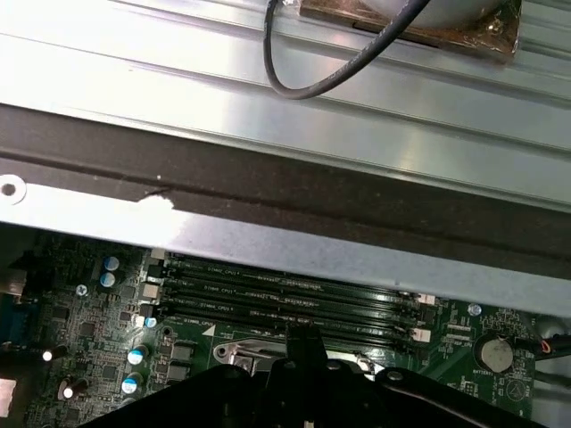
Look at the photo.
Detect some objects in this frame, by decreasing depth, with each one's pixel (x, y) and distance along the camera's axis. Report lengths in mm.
- black cable: [559, 344]; 230 mm
- green computer motherboard: [132, 323]; 199 mm

